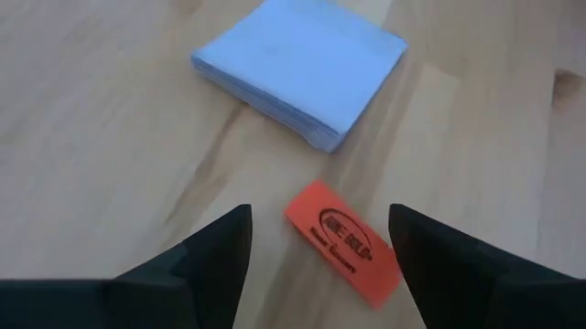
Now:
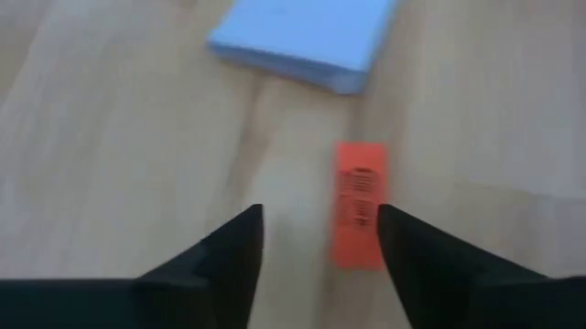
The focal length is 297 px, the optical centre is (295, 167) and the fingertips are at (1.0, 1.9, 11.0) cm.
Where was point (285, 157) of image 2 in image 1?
[241, 199]
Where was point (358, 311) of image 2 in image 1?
out of view
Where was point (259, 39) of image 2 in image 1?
[247, 71]
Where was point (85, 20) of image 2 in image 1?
out of view
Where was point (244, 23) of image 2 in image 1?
[236, 49]
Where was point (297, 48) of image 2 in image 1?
[284, 92]
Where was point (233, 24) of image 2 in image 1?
[223, 46]
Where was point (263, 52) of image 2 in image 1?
[248, 85]
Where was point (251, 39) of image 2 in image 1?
[239, 68]
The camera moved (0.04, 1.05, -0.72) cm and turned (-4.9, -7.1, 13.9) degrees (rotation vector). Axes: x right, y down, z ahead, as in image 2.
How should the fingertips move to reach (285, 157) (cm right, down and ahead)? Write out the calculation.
Match in image 1: (241, 199)
Lens distortion: small
With the camera's turn undone = (241, 199) rotated by (4.9, 7.1, -13.9) degrees = (284, 181)
Shift in y = 181 - 157 = 24 px
Pixels from centre = 181 - 167 = 14 px
Depth = (focal length × move down - pixels from centre × move ahead) / shift = (297 × 1.05 - 14 × (-0.72)) / 24 = (311.85 - (-10.08)) / 24 = 321.93 / 24 = 13.4 cm
Right of the camera = (x - centre x) × depth / focal length = (285 - 295) × 13.4 / 297 = -0.5 cm
Down from the camera = (y - centre y) × depth / focal length = (157 - 167) × 13.4 / 297 = -0.5 cm
From the fingertips = (right, down, depth) - fingertips = (-0.5, -0.5, 13.4) - (1.0, 1.9, 11.0) = (-1.5, -2.4, 2.4) cm
Between the fingers? no
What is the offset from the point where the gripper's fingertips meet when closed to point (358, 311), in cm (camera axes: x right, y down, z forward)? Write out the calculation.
Match in image 1: out of view, so can't triangulate
Estimated depth ≈ 11.2 cm
Right of the camera = (x - centre x) × depth / focal length = (358 - 295) × 11.2 / 297 = 2.4 cm
Down from the camera = (y - centre y) × depth / focal length = (311 - 167) × 11.2 / 297 = 5.4 cm
From the fingertips = (right, down, depth) - fingertips = (2.4, 5.4, 11.2) - (1.0, 1.9, 11.0) = (1.4, 3.5, 0.2) cm
Between the fingers? no
